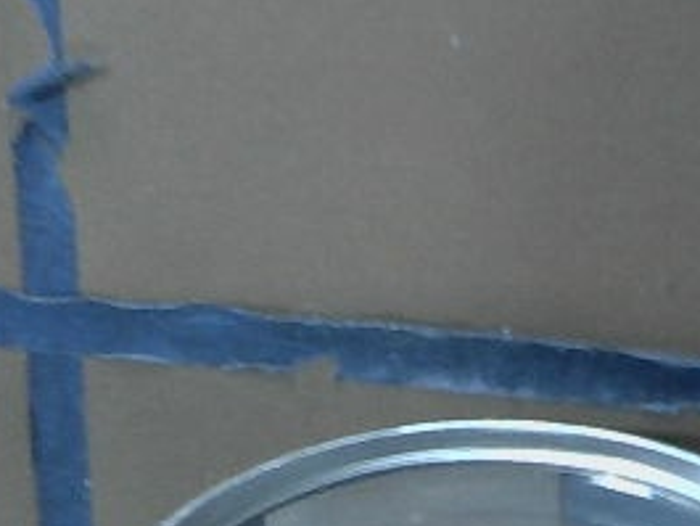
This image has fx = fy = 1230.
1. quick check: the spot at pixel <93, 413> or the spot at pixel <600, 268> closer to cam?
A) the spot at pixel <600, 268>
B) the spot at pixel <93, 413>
A) the spot at pixel <600, 268>
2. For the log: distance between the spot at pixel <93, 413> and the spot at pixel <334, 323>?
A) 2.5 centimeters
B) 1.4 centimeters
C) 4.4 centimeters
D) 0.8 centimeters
C) 4.4 centimeters
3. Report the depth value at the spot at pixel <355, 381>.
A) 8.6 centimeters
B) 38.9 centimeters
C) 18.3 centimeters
C) 18.3 centimeters
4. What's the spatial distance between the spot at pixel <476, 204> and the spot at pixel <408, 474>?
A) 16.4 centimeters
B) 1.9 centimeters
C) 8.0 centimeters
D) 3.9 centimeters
D) 3.9 centimeters
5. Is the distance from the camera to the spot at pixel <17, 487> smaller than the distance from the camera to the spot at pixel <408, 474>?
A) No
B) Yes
A) No
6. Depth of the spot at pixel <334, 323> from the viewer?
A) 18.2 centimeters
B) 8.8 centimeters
A) 18.2 centimeters
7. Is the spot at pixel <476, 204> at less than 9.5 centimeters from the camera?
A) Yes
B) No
B) No
